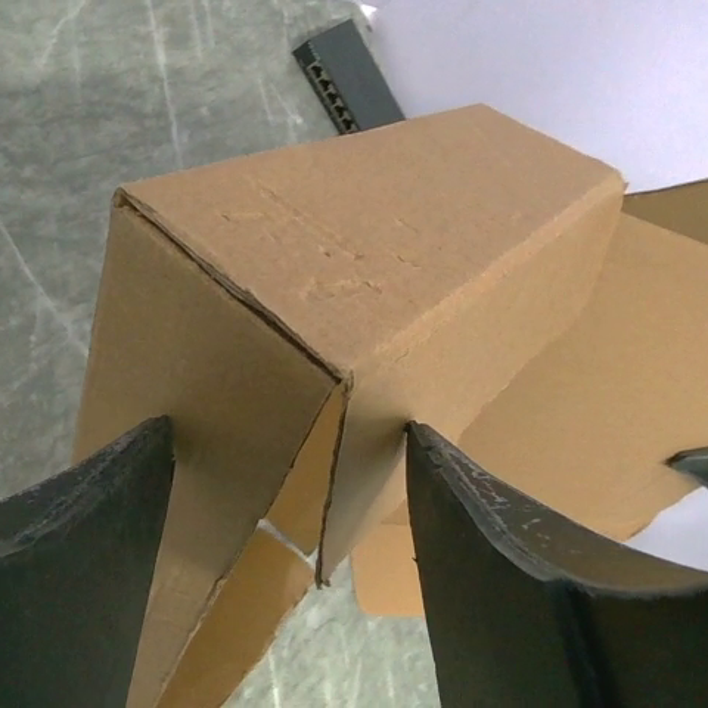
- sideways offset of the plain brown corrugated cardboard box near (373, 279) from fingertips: 19 mm to the right
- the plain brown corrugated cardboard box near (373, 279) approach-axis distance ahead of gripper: 19 mm
